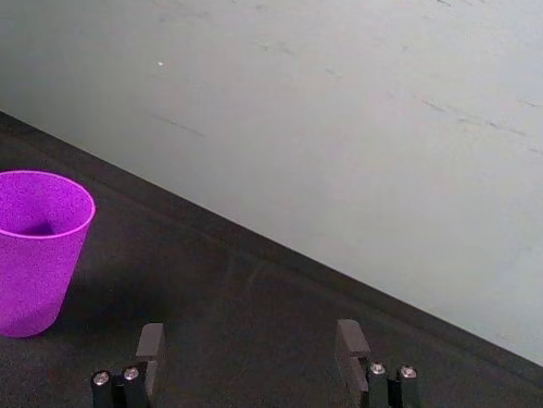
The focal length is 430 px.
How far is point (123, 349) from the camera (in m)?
0.27
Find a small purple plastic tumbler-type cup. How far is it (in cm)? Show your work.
Position in the image: (32, 215)
Opposite edges: (28, 171), (44, 328)
Apparent size = sqrt((44 - 28)^2 + (328 - 171)^2) = 158 px
Actual size ≈ 9.4 cm
Depth = focal length * actual size / apparent size = 430 * 9.4 / 158 = 25.6 cm
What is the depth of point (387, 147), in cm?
65.4
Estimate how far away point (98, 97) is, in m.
0.78
